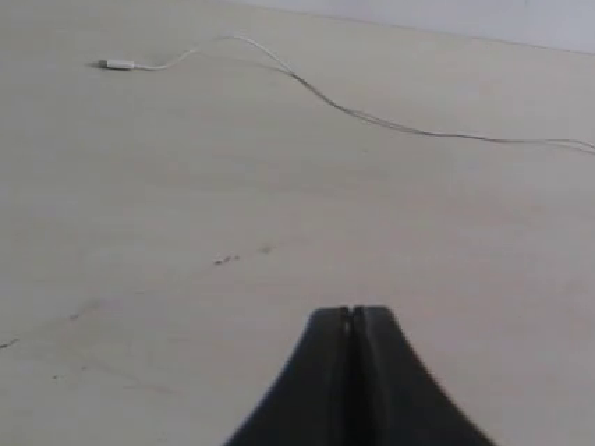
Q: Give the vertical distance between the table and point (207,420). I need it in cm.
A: 0.0 centimeters
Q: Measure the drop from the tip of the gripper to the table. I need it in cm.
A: 17.0 centimeters
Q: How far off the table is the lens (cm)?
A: 26.4 centimeters
